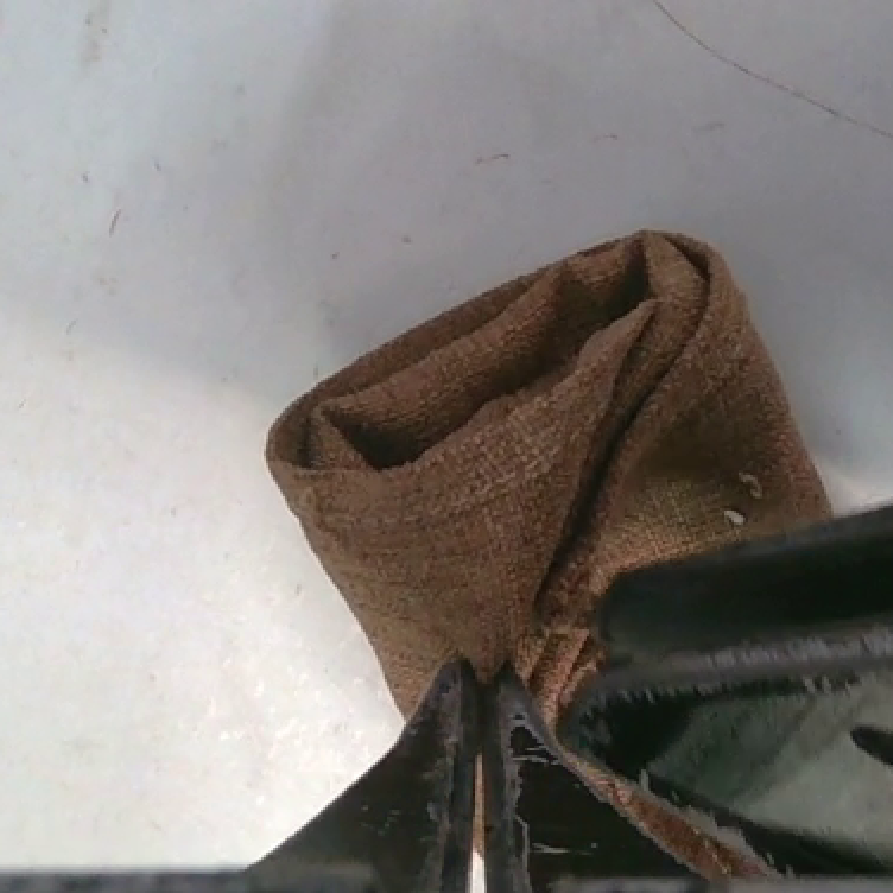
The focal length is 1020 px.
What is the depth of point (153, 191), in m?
0.15
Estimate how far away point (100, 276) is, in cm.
15.8
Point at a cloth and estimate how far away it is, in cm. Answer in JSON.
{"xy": [552, 445], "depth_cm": 13.7}
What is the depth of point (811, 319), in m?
0.18
